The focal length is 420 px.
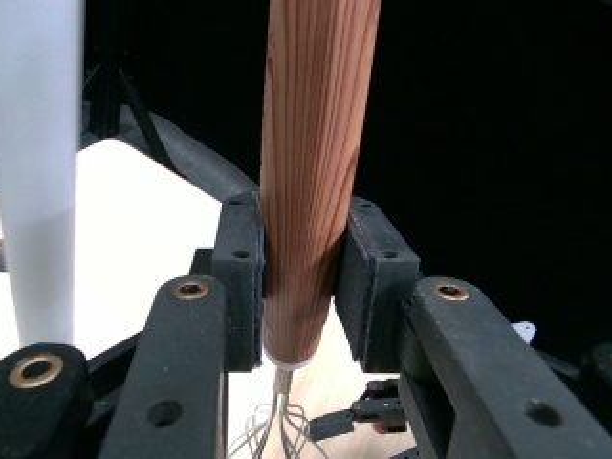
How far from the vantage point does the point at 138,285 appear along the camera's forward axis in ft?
1.505

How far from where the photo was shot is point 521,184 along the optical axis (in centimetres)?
105.3

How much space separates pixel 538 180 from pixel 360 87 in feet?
3.594

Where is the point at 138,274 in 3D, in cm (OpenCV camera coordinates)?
(-19.5, 5.2, 46.9)

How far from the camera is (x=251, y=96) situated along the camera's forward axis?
1286 millimetres

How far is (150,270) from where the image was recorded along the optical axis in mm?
480

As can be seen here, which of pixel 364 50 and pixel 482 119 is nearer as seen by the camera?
pixel 364 50

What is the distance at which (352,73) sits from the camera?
76 mm

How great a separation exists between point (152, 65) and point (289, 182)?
155.8 cm

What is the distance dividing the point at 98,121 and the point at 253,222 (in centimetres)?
159.7

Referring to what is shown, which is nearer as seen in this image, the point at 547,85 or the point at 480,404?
the point at 480,404

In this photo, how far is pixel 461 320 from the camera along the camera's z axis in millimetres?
69

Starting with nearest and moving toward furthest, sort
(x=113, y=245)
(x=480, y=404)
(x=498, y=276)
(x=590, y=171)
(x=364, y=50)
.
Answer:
(x=480, y=404)
(x=364, y=50)
(x=113, y=245)
(x=590, y=171)
(x=498, y=276)

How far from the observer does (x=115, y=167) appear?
577 millimetres

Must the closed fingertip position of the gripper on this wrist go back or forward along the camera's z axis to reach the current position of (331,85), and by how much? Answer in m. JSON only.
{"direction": "back", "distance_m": 0.036}

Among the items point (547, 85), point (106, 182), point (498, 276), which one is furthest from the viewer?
point (498, 276)

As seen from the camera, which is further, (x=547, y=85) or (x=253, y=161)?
(x=253, y=161)

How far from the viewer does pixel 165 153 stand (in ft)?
4.606

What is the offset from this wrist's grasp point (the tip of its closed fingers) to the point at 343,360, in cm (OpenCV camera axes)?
(4.4, 15.5, 39.2)

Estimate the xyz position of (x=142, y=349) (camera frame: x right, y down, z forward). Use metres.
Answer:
(-0.024, 0.017, 0.059)

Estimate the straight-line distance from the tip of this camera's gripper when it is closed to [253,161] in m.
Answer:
1.351

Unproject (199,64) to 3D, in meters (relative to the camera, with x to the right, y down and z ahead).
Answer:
(-0.346, -0.538, 1.322)

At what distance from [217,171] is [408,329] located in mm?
1451

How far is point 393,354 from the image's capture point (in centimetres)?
8.9

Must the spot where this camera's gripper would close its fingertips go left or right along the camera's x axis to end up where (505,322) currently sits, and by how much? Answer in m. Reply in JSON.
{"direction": "right", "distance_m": 0.032}

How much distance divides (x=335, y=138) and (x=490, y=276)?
1.263 m
